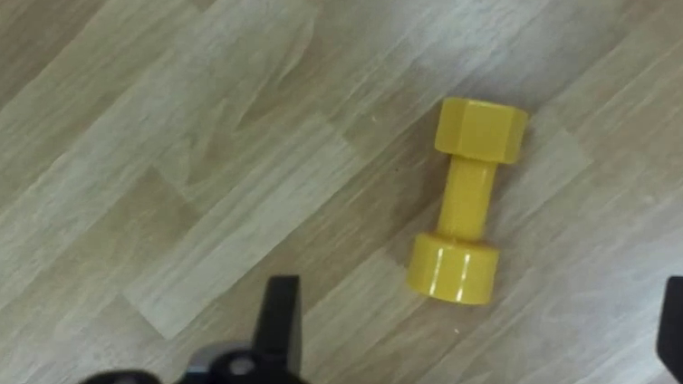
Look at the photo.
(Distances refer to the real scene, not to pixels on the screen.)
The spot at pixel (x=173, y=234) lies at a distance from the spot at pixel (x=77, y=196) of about 0.04 m.
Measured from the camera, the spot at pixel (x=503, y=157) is 0.22 m away.
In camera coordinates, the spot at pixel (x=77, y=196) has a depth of 0.26 m.
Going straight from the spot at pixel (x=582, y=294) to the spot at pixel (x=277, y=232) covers 0.12 m.
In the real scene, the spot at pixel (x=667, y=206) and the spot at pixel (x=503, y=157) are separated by 0.07 m, point to point.
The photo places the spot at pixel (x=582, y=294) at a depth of 0.25 m.
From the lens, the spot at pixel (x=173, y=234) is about 0.26 m away.
